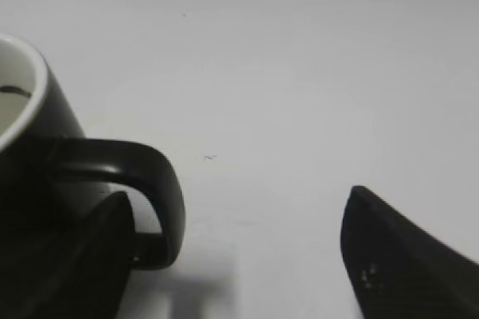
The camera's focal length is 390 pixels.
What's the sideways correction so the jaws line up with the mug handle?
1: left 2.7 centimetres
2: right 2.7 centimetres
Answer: 1: left 2.7 centimetres
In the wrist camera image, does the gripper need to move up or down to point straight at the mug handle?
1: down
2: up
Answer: 2: up
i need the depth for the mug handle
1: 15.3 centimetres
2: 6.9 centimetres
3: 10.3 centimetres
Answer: 3: 10.3 centimetres
